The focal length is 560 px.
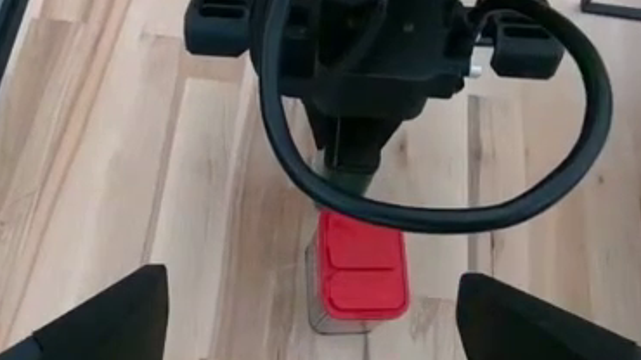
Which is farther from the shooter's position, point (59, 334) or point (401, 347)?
point (401, 347)

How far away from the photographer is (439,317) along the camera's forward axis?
0.391 meters

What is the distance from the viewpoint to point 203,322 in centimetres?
36.7

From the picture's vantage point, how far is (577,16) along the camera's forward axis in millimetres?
505

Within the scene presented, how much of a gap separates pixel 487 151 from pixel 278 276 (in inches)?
7.43

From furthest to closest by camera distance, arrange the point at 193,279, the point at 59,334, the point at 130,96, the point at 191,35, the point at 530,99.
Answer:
the point at 530,99, the point at 130,96, the point at 193,279, the point at 191,35, the point at 59,334

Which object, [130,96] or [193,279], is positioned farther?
[130,96]

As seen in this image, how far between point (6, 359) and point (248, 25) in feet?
0.733

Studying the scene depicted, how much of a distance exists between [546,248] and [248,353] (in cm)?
22.7

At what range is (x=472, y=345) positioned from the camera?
10.2cm

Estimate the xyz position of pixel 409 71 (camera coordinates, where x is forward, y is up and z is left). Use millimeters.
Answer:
(217, 41, -33)

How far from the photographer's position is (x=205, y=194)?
15.77 inches

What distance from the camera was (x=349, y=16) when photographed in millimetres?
220

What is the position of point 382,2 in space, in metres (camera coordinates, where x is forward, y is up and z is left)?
(0.210, 0.065, -0.022)

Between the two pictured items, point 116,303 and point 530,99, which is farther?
point 530,99

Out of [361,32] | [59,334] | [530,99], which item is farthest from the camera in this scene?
[530,99]

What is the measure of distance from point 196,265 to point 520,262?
230 mm

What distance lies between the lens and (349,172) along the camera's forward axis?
32.4cm

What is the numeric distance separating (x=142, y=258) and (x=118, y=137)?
9.6 cm

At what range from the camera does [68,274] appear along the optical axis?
0.366 meters

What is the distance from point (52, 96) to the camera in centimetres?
41.2

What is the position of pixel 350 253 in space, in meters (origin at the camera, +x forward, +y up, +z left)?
(0.314, -0.041, -0.016)

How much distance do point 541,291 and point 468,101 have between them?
15.5 cm
